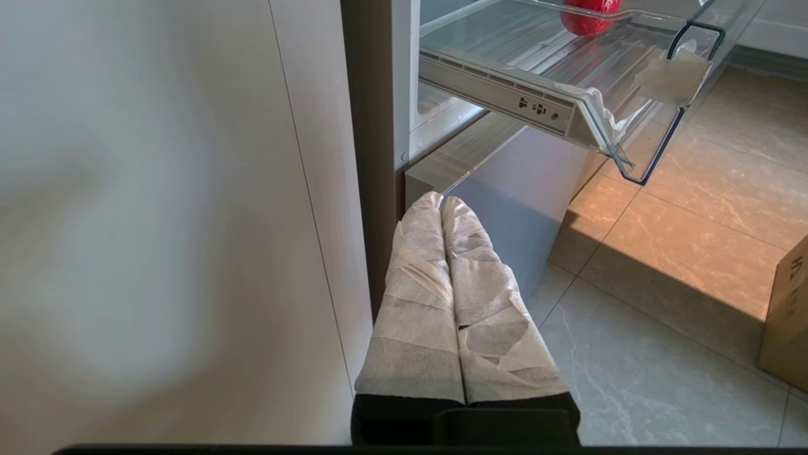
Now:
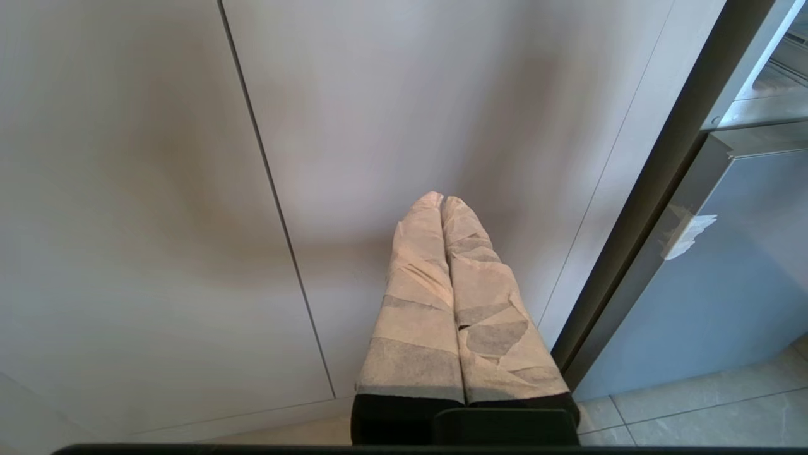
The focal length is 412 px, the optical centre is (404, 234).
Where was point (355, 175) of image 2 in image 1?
hidden
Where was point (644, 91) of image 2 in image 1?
hidden
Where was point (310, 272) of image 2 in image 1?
hidden
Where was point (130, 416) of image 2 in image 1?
out of view
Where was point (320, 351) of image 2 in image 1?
hidden
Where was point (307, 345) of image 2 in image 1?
hidden
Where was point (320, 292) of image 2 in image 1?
hidden
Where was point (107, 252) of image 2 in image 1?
out of view
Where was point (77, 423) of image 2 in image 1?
out of view
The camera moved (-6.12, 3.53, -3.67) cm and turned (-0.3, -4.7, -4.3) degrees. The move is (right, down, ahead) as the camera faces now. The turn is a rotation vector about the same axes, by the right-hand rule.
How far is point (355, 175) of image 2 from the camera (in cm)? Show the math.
Match in image 1: hidden, so can't triangulate
Depth ~ 49.0 cm
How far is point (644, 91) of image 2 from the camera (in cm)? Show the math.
Match in image 1: hidden, so can't triangulate
Depth ~ 50.2 cm
